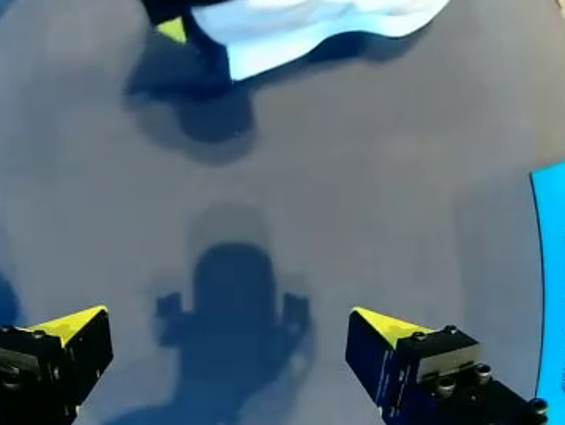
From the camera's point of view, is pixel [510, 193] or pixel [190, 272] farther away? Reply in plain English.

Given pixel [190, 272] and pixel [510, 193], the farther one from the lens is pixel [510, 193].

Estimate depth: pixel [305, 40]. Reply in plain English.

Looking through the camera, pixel [305, 40] is about 9.6 in away.

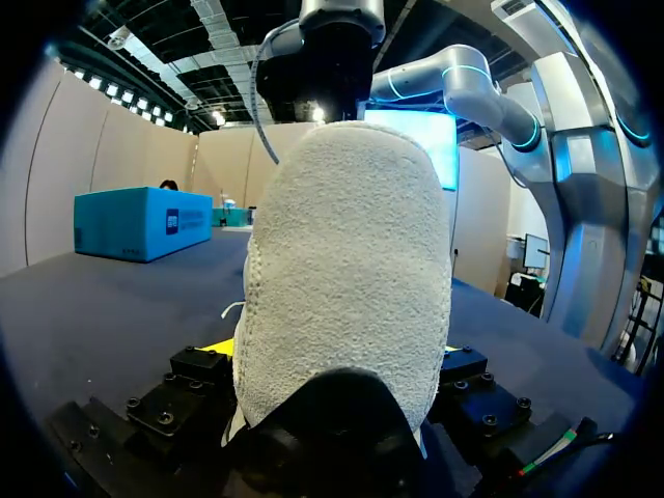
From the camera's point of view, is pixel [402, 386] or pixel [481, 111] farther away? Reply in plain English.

Given pixel [481, 111] and pixel [402, 386], the farther one from the lens is pixel [481, 111].

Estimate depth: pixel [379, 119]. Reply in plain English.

Looking through the camera, pixel [379, 119] is about 60.4 in away.

